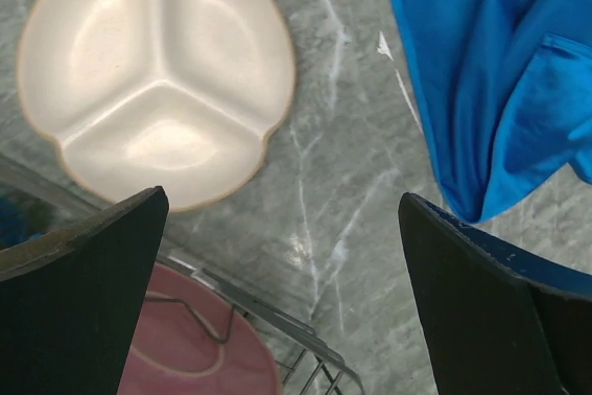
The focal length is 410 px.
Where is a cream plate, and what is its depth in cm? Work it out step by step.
Pixel: (156, 56)
Edge pixels: (17, 77), (294, 77)
Span in the image = 294 - 17 = 277 px
Physical span ≈ 21.3 cm
Depth = focal length * physical span / span in the image = 410 * 21.3 / 277 = 31.5 cm
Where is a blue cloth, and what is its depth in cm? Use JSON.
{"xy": [513, 1], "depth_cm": 32.7}
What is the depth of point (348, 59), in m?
0.37
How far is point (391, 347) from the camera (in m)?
0.39
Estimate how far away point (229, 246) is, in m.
0.37
